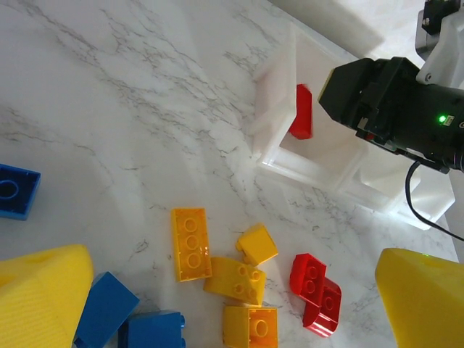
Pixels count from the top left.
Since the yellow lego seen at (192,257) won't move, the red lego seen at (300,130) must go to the left in the image to meet it.
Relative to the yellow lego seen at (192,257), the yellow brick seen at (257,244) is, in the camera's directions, 6.1 centimeters right, 0.5 centimeters up and 2.8 centimeters forward.
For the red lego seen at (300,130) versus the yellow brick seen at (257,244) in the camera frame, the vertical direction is up.
